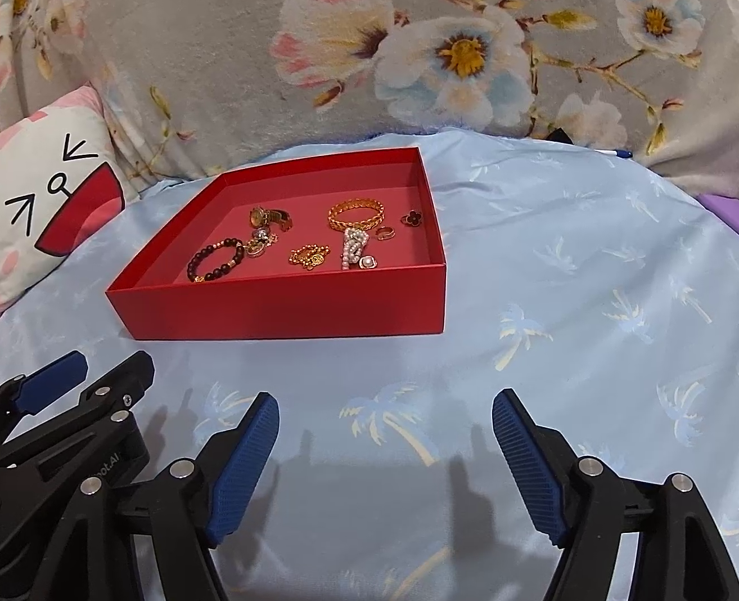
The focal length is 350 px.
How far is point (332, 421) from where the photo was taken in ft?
0.548

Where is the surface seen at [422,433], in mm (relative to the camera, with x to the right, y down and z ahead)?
(25, 63, 155)

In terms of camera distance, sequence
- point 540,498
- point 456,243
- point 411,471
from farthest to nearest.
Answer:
point 456,243 > point 411,471 > point 540,498

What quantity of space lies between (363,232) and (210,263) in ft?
0.486

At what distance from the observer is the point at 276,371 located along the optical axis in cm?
19.7

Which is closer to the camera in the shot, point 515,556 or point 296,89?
point 515,556

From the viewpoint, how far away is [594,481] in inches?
2.30

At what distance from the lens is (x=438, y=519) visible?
121 millimetres

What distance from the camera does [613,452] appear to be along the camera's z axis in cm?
12.5

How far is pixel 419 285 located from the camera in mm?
185

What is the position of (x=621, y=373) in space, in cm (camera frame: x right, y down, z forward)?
(14.4, 4.2, 15.9)

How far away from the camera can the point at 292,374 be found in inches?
7.64

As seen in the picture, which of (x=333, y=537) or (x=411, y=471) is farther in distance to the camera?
(x=411, y=471)

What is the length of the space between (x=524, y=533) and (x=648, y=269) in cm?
24.6

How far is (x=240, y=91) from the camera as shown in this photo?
434mm

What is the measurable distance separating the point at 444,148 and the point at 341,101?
17.8 centimetres

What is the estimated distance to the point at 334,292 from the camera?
19.0 centimetres

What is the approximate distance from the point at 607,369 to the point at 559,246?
13.8cm

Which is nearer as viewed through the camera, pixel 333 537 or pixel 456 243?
pixel 333 537

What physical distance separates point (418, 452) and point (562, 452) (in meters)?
0.086

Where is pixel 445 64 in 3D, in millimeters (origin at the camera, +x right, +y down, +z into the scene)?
(99, -319, 385)

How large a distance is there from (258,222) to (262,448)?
0.291 metres

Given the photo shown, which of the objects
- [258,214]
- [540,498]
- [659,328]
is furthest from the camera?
[258,214]
